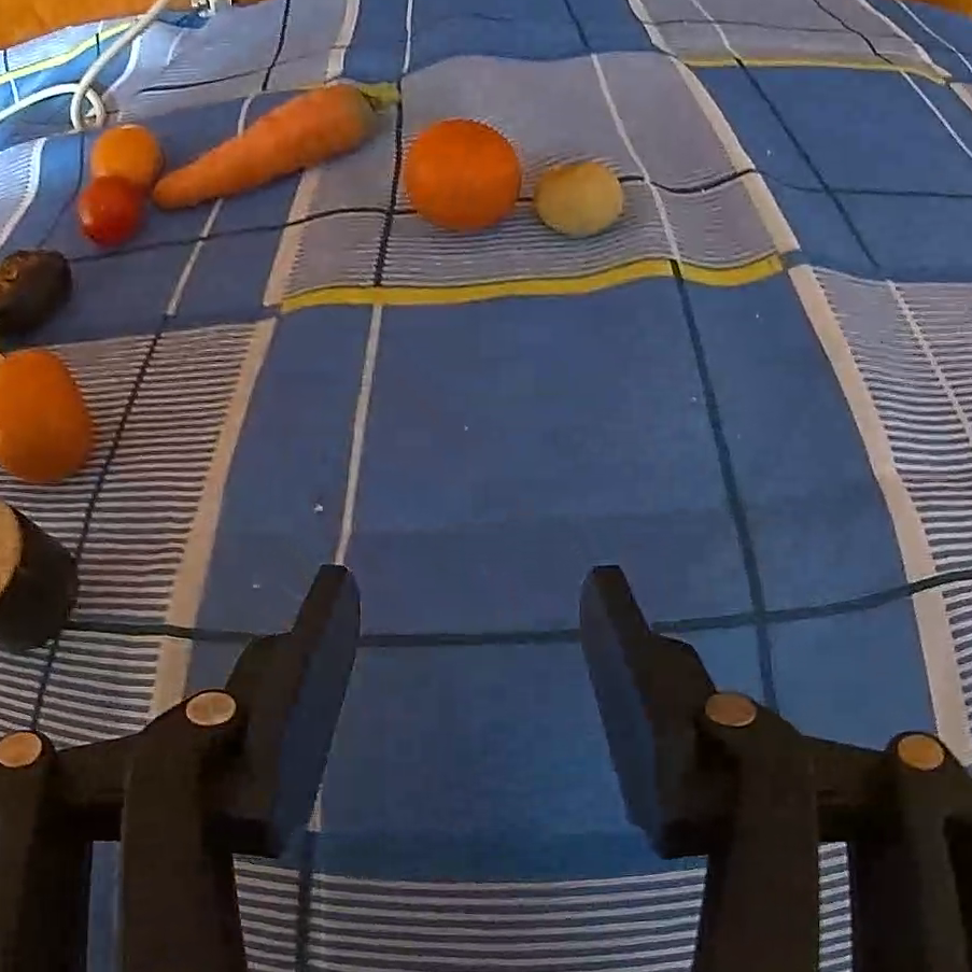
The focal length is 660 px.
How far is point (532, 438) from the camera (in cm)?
16.4
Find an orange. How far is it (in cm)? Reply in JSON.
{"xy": [461, 167], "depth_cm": 19.9}
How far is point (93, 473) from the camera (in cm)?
17.3
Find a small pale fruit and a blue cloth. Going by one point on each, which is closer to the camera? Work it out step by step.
Small pale fruit: at (580, 200), depth: about 19.9 cm
Blue cloth: at (927, 399), depth: about 15.3 cm
Comparison: 15.3 < 19.9
Closer: blue cloth
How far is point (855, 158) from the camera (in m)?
0.223
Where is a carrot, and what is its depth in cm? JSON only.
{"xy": [323, 123], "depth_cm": 24.1}
